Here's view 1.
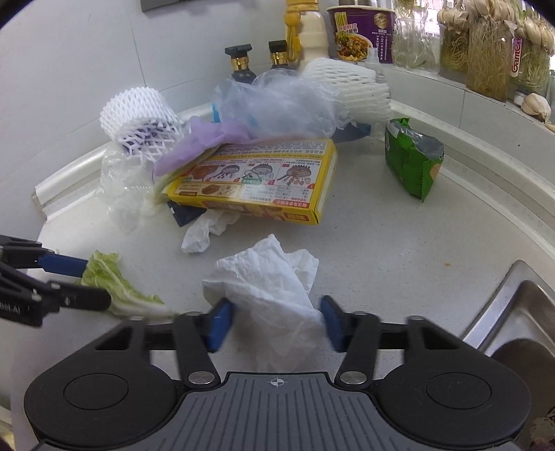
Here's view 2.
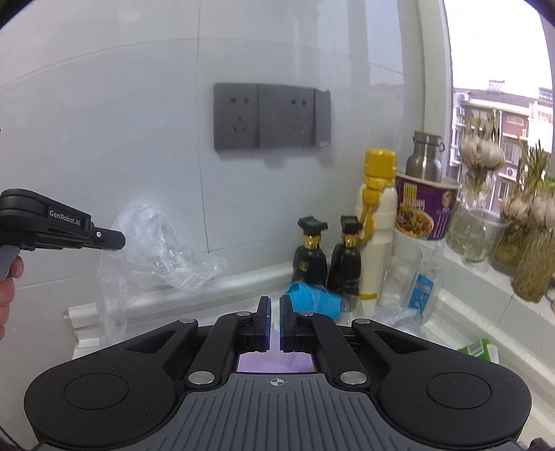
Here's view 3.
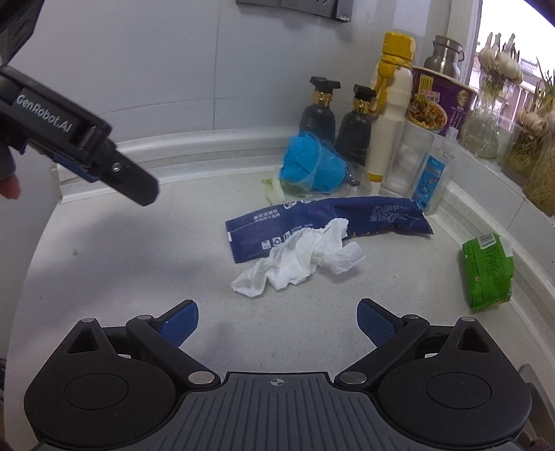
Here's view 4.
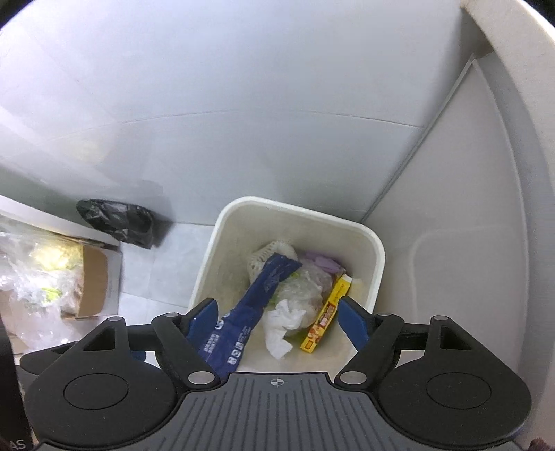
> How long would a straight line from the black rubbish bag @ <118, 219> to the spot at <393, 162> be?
I'd say 64.5 cm.
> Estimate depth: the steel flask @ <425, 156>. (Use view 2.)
38.4 cm from the camera.
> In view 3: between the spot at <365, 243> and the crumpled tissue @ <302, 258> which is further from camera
Farther: the spot at <365, 243>
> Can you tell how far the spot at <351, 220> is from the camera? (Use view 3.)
27.3 cm, roughly.
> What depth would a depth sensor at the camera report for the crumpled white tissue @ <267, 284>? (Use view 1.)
Roughly 12.2 cm.
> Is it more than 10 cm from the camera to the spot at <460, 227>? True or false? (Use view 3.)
True.
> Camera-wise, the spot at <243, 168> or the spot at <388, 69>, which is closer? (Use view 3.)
Looks like the spot at <388, 69>.
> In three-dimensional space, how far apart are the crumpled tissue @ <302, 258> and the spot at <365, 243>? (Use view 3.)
About 9.6 cm apart.
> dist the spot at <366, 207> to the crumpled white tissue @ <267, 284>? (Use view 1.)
15.7 cm
